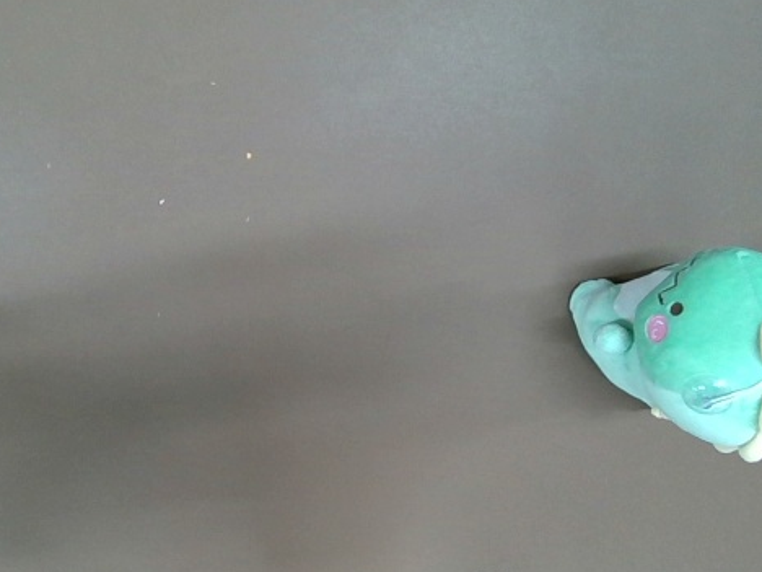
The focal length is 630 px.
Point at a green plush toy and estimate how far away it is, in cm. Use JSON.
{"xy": [715, 339], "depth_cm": 36.0}
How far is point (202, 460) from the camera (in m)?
0.598
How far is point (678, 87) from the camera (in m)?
0.466
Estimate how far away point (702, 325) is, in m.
0.364
